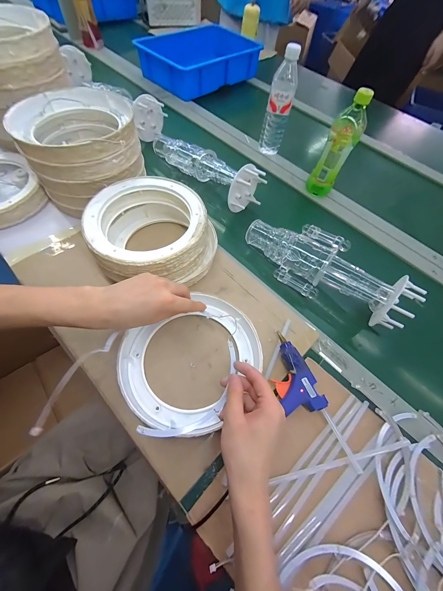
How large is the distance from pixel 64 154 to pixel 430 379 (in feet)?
4.98

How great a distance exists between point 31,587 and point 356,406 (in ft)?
1.61

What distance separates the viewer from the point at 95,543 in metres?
0.34

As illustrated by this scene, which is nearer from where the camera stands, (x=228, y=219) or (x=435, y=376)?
(x=228, y=219)

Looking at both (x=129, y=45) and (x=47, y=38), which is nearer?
(x=47, y=38)

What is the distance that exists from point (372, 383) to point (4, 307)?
1.777 feet

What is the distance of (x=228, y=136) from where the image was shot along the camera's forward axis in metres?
0.74

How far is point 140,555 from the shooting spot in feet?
1.13

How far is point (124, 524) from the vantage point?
1.130 feet

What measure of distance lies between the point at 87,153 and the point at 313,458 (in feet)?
1.94

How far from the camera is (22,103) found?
456 mm

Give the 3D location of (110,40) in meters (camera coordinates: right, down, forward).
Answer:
(-0.533, -1.227, 1.140)

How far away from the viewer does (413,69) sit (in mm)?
1701

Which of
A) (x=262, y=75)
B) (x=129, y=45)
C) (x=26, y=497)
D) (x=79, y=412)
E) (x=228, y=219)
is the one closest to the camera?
(x=26, y=497)

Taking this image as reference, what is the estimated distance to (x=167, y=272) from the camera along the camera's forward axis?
0.39 meters

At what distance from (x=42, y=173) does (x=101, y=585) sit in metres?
0.64

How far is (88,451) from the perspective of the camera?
38.8 centimetres

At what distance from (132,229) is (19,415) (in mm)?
1135

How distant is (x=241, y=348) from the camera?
1.352 feet

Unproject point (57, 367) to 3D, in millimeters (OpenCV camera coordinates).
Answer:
(-795, 350, 1153)

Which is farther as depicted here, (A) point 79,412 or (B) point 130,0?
(B) point 130,0

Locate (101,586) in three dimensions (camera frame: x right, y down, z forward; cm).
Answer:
(-15.4, 37.5, 30.5)

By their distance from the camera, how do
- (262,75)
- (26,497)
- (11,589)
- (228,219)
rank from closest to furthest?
1. (11,589)
2. (26,497)
3. (228,219)
4. (262,75)
